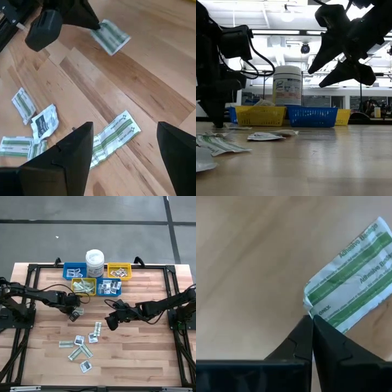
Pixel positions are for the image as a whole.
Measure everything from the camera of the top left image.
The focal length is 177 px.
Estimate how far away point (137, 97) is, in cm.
23.0
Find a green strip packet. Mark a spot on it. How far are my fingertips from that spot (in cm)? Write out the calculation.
Where the fingertips would meet: pixel (128, 128), depth ≈ 10.9 cm
Green strip packet: pixel (116, 133), depth ≈ 22.7 cm
Forward = object depth - fingertip depth = 22.7 - 10.9 = 11.8 cm
Right of the fingertips ≈ -0.4 cm
Down from the fingertips ≈ 2.7 cm
Distance = sqrt(forward^2 + right^2 + down^2) = sqrt(11.8^2 + (-0.4)^2 + 2.7^2) = 12.1 cm
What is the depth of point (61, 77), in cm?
31.4
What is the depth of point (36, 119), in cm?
30.4
